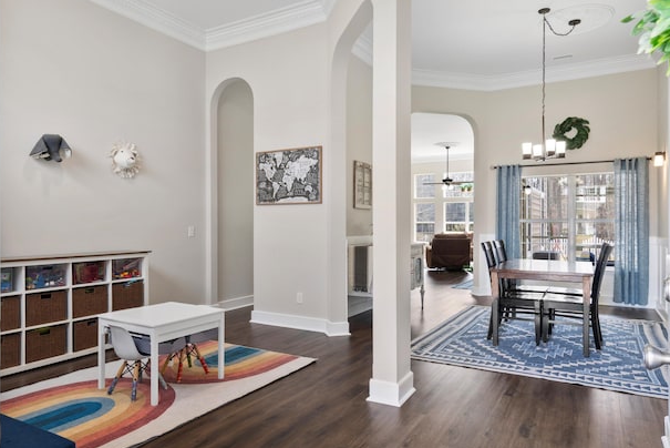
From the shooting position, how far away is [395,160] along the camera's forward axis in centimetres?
295

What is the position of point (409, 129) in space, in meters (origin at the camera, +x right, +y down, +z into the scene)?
(0.53, -0.68, 3.18)

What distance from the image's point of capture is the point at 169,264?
5.07m

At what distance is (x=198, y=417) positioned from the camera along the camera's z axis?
105 inches

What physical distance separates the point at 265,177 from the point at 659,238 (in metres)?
5.15

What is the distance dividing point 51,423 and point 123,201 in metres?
2.46

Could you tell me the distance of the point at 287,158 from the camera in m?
4.98

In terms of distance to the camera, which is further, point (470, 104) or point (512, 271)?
point (470, 104)

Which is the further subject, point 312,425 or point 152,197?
point 152,197

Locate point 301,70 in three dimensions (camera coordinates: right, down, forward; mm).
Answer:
(-363, -1677, 4889)

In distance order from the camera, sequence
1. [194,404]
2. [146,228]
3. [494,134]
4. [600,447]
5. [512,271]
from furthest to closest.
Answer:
[494,134], [146,228], [512,271], [194,404], [600,447]

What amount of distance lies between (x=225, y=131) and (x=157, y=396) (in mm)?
3853

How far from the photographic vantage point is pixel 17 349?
346 centimetres

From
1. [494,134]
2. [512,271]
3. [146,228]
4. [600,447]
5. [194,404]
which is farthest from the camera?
[494,134]

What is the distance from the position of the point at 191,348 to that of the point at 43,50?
2.86 m

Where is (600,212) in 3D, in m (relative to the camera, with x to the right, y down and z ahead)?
(3.89, -0.17, 6.45)

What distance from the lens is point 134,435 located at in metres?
2.44

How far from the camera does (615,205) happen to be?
6.18 m

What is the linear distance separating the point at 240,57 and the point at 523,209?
185 inches

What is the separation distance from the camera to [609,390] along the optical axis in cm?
308

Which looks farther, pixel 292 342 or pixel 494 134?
pixel 494 134

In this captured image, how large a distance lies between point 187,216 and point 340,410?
332cm

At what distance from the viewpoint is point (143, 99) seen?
15.6 ft
